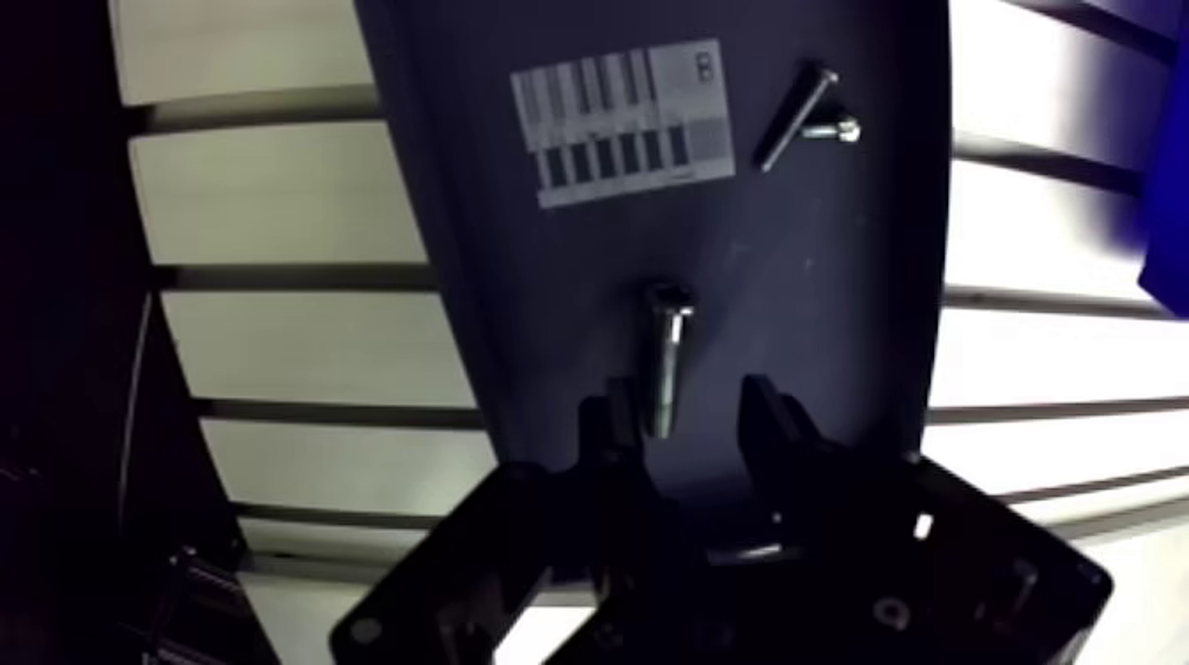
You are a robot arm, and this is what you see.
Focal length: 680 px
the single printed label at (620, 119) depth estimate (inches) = 6.2
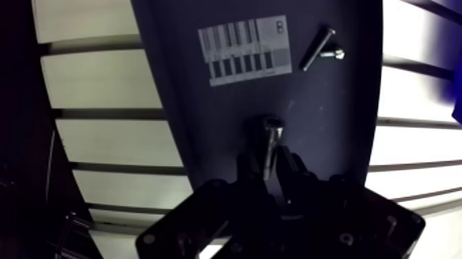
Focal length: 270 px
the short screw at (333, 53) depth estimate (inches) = 5.6
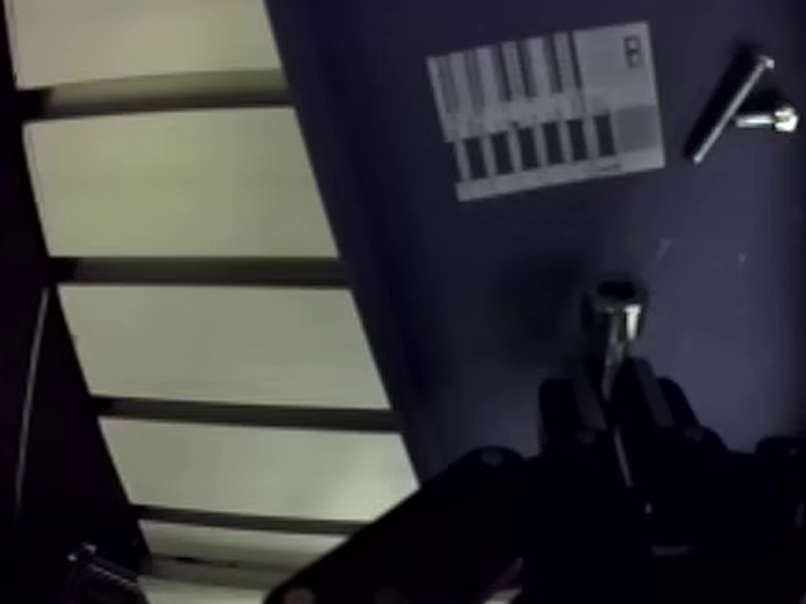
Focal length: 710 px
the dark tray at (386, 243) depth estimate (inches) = 6.8
